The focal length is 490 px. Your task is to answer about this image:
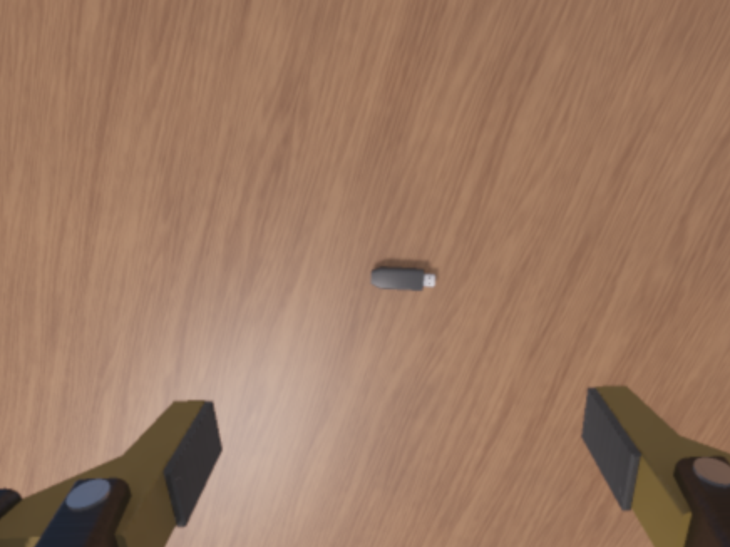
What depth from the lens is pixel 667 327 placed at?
0.30 metres

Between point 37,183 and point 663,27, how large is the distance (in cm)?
38.0

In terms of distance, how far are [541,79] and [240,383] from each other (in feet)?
0.90

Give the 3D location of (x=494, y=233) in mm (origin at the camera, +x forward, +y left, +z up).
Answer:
(296, -81, 25)

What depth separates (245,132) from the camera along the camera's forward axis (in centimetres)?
29.8

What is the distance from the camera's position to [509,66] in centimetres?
26.9

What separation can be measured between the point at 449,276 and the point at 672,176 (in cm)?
14.4

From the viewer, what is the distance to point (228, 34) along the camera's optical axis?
283 millimetres

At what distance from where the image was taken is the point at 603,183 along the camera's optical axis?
28.0cm

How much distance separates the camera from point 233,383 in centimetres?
34.8

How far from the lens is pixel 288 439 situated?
35.6 centimetres

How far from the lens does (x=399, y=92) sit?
0.28m

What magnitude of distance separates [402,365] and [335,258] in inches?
3.39

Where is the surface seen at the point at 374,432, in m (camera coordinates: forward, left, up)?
(0.346, -0.007, -0.114)
